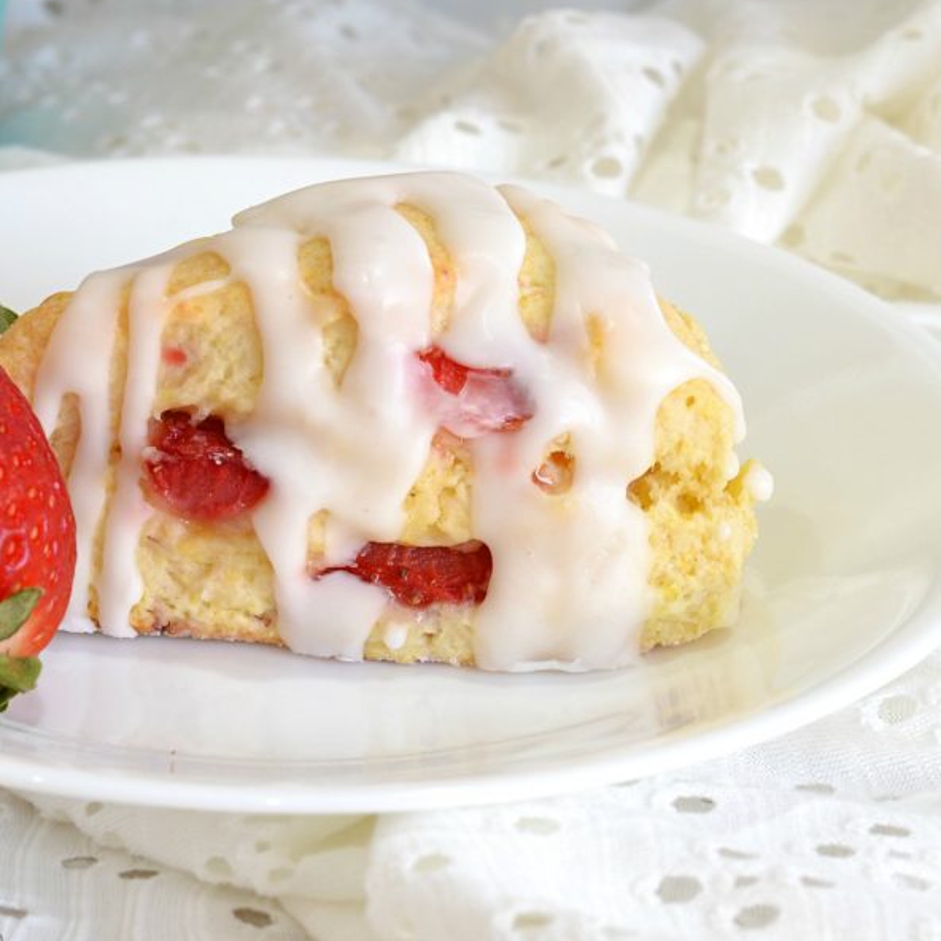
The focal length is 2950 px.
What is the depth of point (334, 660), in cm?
39.0
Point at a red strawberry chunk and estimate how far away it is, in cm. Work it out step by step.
Position in the image: (425, 571)
Opposite edges: (323, 571), (490, 576)
Apparent size = √((490 − 323)² + (576 − 571)²) = 167 px
True size ≈ 2.2 cm
Distance = focal length × true size / apparent size = 2950 × 2.2 / 167 = 38.9 cm
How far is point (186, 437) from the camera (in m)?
0.389
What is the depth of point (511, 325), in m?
0.385
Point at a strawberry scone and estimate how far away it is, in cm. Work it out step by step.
Position in the image: (391, 434)
Opposite edges: (23, 390), (760, 472)
Apparent size = √((760 − 23)² + (472 − 390)²) = 742 px
True size ≈ 9.8 cm
Distance = focal length × true size / apparent size = 2950 × 9.8 / 742 = 39.0 cm
